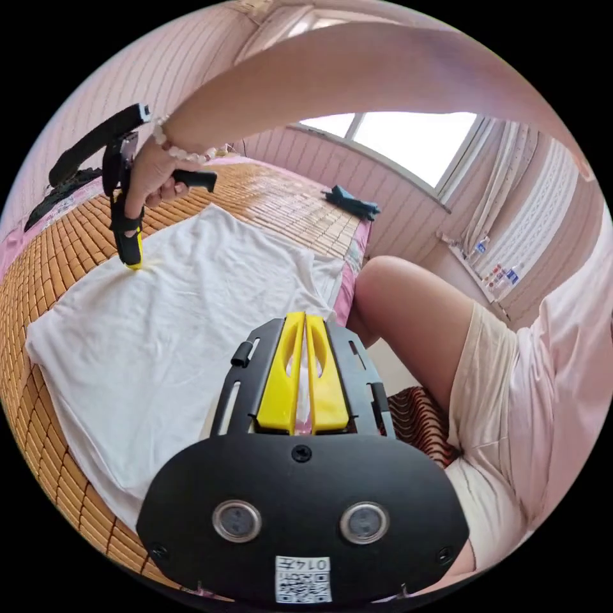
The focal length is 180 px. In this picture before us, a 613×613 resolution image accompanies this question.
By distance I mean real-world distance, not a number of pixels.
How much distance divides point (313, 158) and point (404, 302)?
189.0 cm

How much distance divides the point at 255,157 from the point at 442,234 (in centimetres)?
217.3

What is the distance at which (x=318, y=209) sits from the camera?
0.668 m

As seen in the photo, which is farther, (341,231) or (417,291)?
(341,231)

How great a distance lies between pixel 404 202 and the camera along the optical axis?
1.433 m

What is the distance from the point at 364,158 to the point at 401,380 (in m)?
1.950

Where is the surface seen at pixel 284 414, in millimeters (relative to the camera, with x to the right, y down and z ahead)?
(-9, 39, 62)

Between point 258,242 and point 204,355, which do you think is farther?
point 258,242

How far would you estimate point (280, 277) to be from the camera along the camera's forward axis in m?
0.303

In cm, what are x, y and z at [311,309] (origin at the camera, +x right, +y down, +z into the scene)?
(0.5, -0.6, 28.0)

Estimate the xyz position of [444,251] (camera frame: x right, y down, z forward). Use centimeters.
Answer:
(128.9, -58.4, 137.6)

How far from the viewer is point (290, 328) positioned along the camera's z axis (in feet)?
0.351

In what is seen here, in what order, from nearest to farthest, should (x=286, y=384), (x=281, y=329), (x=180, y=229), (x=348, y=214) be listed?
(x=286, y=384), (x=281, y=329), (x=180, y=229), (x=348, y=214)

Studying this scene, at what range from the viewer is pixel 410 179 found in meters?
1.274

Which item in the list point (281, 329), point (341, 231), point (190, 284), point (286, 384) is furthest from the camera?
point (341, 231)

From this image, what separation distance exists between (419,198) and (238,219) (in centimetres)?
180.2

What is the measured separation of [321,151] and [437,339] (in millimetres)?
1982

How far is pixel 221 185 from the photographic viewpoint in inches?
20.97

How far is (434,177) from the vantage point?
4.198 feet

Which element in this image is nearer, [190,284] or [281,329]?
[281,329]

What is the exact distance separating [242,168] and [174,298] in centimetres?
105.1

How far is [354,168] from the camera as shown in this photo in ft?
4.585

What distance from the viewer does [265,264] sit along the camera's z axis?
31.0 cm
